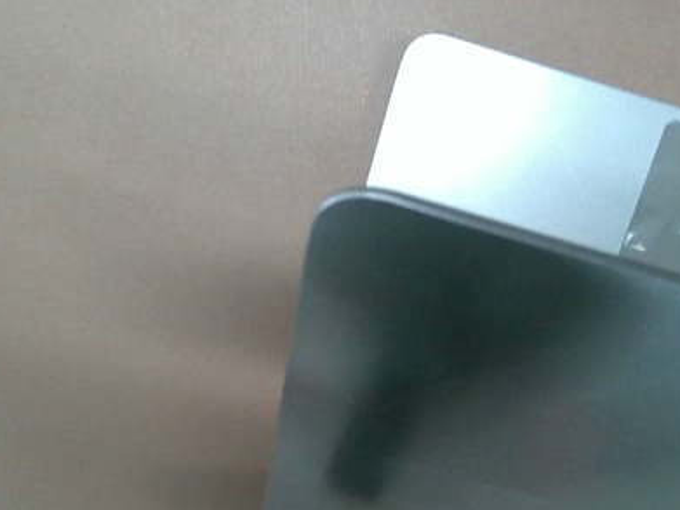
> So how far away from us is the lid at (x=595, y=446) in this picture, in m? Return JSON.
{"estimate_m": 0.206}
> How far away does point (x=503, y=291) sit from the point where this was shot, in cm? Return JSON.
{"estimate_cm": 20.0}
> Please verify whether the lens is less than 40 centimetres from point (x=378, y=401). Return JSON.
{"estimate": true}
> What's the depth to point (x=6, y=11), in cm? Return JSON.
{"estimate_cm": 22.9}
